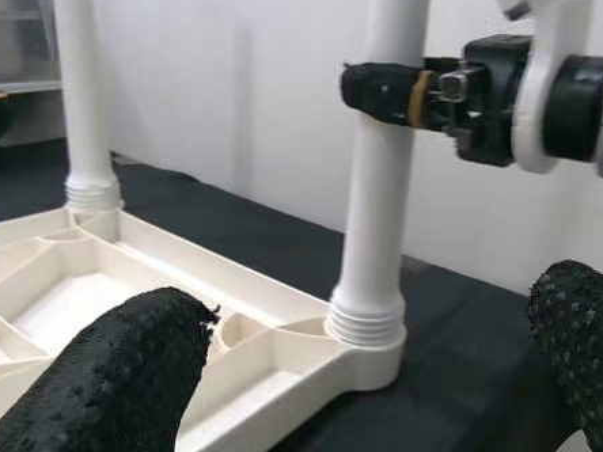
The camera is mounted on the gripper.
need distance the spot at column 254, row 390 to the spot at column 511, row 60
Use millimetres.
259 mm
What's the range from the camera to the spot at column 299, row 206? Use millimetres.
760 mm
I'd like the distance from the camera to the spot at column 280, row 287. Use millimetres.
458 mm
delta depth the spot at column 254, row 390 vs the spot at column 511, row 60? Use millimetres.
104 mm
